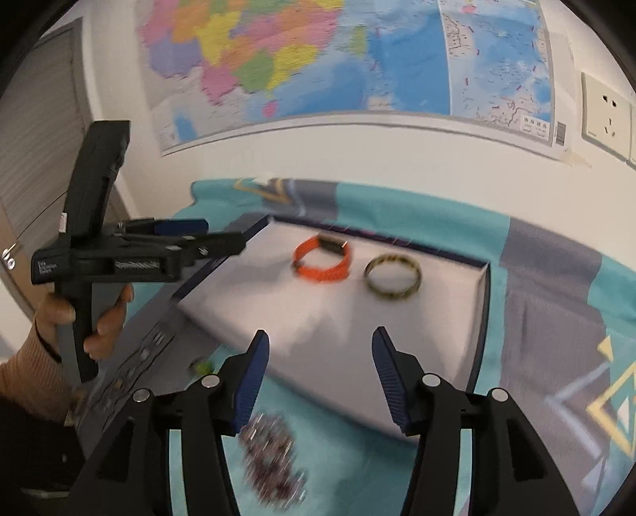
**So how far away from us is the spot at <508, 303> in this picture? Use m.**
0.196 metres

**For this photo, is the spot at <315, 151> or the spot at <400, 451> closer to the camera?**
the spot at <400, 451>

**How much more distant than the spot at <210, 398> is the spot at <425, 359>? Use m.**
0.116 metres

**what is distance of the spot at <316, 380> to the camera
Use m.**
0.186 metres

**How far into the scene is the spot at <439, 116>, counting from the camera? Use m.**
0.221 metres

